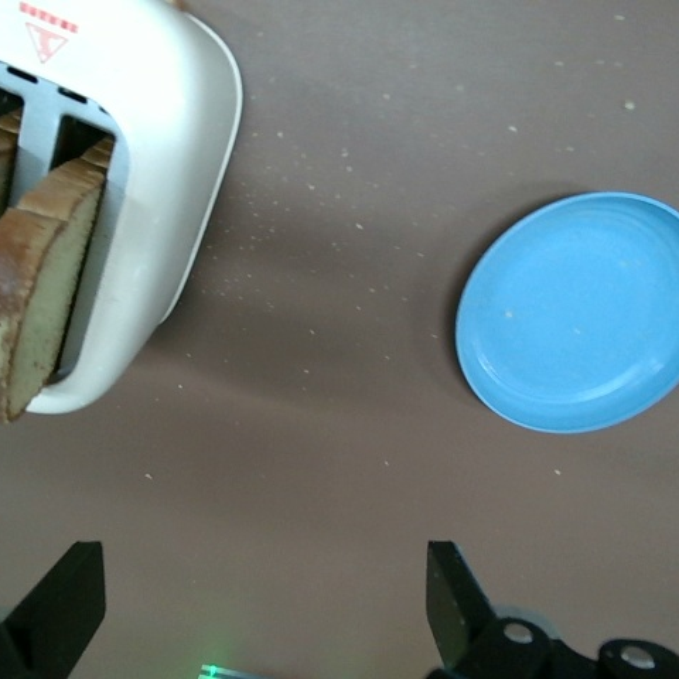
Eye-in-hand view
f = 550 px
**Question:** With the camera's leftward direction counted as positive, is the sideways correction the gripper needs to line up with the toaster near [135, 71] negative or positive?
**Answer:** positive

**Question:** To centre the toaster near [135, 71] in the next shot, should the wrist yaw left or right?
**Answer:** left

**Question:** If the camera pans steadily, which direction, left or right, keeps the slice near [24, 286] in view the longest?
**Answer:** left

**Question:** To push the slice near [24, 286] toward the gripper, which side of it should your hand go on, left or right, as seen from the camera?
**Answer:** left

